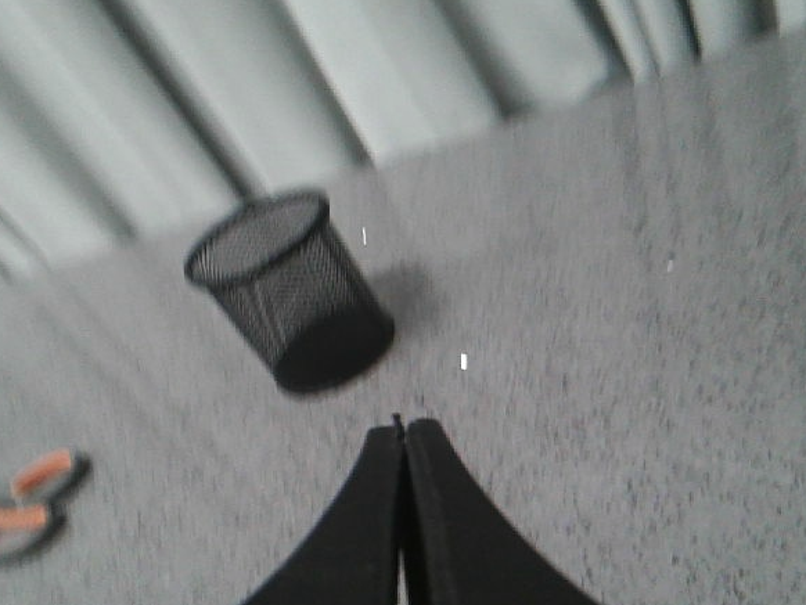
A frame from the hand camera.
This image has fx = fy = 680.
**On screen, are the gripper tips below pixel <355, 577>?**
No.

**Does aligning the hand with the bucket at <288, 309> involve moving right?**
No.

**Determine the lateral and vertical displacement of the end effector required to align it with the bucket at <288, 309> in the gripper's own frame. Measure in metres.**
left: 0.061; down: 0.067

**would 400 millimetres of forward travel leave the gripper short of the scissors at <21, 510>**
No.

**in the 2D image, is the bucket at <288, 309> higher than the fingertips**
Yes.

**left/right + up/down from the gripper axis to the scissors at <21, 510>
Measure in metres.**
left: 0.236; down: 0.206

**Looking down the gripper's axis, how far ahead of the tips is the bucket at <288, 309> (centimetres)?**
24.0

